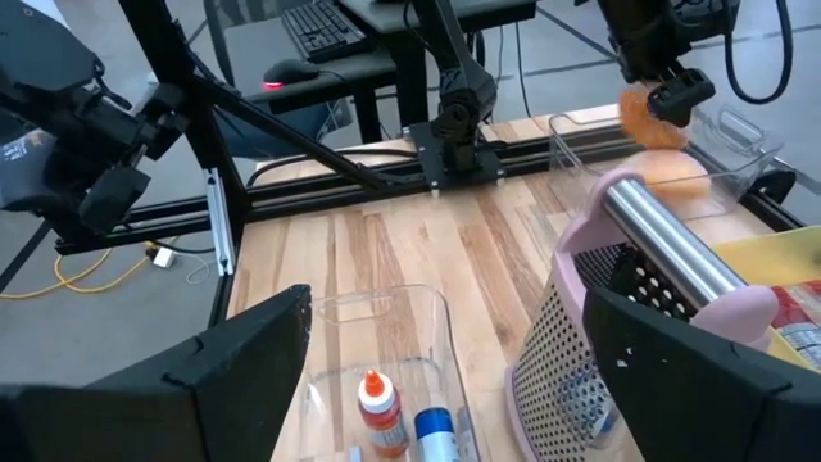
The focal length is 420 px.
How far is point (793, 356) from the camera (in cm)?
36.4
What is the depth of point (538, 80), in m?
2.950
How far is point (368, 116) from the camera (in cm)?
118.3
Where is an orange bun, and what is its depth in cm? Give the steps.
Pixel: (654, 132)
Endpoints: (622, 93), (666, 148)
Size in the image = √((666 - 622)² + (148 - 93)²) = 70 px
Real size ≈ 9.4 cm
Distance = focal length · real size / size in the image = 420 · 9.4 / 70 = 56.4 cm
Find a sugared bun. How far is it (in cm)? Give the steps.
Pixel: (674, 173)
Endpoints: (647, 150), (695, 198)
Size in the image = √((695 - 647)² + (198 - 150)²) = 68 px
Real size ≈ 9.4 cm
Distance = focal length · real size / size in the image = 420 · 9.4 / 68 = 58.1 cm
